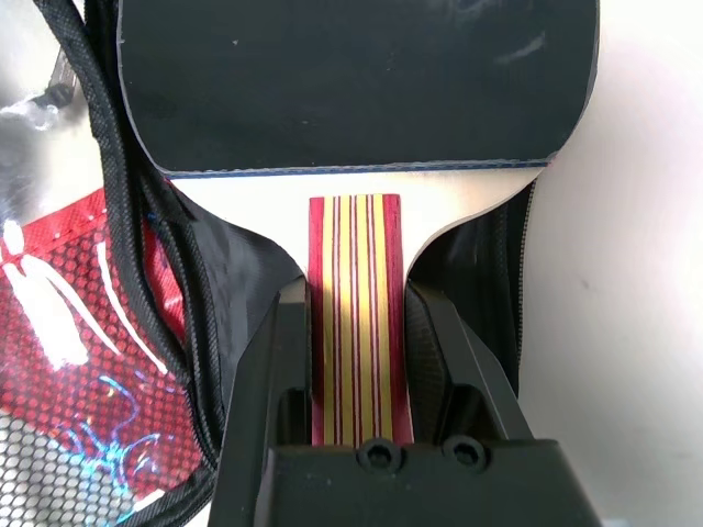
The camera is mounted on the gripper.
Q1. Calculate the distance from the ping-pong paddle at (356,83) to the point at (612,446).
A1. 146 millimeters

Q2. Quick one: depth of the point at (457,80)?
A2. 110 millimeters

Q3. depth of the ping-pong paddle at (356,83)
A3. 112 millimeters

